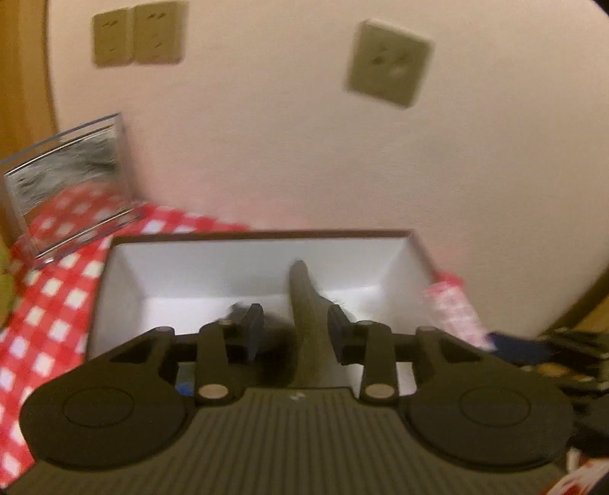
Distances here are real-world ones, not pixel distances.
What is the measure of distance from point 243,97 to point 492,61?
31.4 cm

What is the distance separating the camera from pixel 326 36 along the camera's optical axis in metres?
0.254

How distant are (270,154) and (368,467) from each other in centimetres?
37.1

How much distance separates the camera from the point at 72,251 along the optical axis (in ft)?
1.126

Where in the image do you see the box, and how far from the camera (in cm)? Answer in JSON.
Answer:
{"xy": [413, 243], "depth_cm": 31.7}

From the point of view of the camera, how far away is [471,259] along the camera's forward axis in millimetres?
430

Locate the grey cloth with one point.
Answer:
(308, 316)

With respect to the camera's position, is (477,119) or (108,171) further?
(108,171)

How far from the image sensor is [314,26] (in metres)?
0.247

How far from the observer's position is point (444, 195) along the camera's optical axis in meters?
0.361

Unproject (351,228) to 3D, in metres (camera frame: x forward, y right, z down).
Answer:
(0.431, 0.083, -0.020)

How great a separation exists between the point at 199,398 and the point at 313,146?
13.35 inches

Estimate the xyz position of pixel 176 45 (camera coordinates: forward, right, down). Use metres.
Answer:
(0.272, -0.152, -0.249)

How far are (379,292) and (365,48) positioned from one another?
12.64 inches

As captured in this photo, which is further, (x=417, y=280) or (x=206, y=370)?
(x=417, y=280)

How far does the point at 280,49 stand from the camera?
271 mm

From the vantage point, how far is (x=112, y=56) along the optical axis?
278mm

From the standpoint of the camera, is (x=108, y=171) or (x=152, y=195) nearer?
(x=108, y=171)

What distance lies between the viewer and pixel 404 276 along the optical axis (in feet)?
1.101
